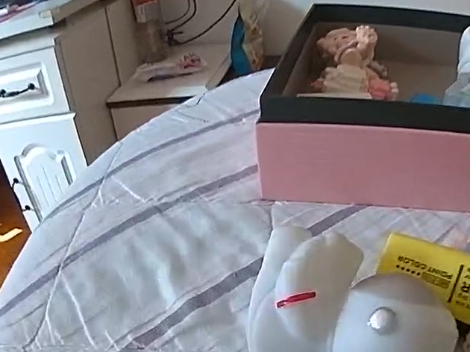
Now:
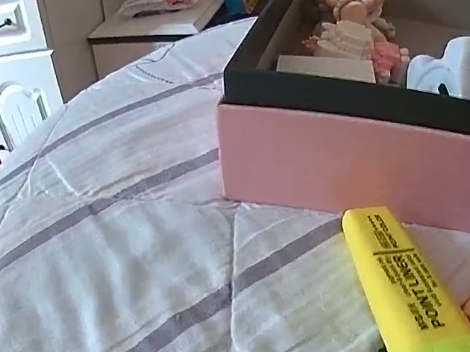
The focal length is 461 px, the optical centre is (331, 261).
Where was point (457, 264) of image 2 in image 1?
[444, 231]
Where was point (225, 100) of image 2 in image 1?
[261, 120]
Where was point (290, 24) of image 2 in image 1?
[301, 69]
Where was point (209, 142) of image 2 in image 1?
[246, 160]
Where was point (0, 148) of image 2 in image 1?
[26, 208]
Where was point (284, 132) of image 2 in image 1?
[306, 141]
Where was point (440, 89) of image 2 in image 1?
[418, 103]
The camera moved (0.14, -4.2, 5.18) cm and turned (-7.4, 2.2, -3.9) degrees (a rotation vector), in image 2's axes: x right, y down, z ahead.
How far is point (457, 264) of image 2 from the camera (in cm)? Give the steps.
Same point in image 1: (444, 231)
Lens distortion: small
With the camera's turn undone = (444, 231) rotated by (7.4, -2.2, 3.9) degrees = (431, 178)
Parallax in y = 178 - 264 = -86 px
Pixels from centre = 178 - 261 = -83 px
Depth = (focal length · move down - pixels from centre · move ahead) / parallax = (461 · (-4.2) - (-83) · 5.18) / (-86) = (-1936.2 - (-429.94)) / (-86) = -1506.26 / (-86) = 17.5 cm
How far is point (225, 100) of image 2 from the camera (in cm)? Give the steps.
Same point in image 1: (261, 120)
Lens distortion: too large to triangulate
Depth ≈ 15.5 cm
